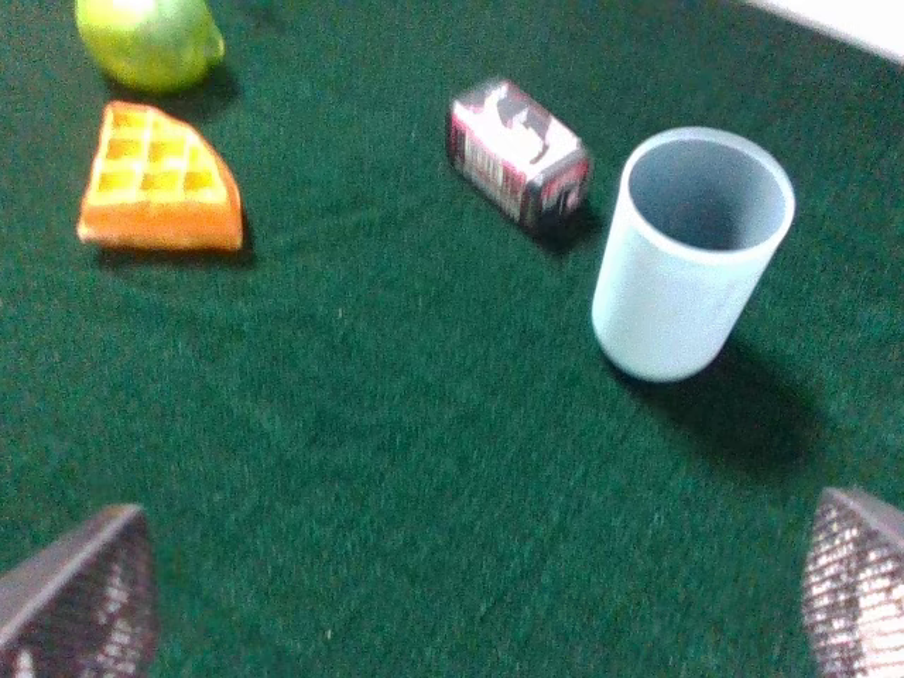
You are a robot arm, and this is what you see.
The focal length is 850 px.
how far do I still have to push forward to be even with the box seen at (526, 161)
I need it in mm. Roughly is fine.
About 358 mm
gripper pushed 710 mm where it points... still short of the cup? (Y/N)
N
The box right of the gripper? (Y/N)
Y
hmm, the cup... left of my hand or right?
Right
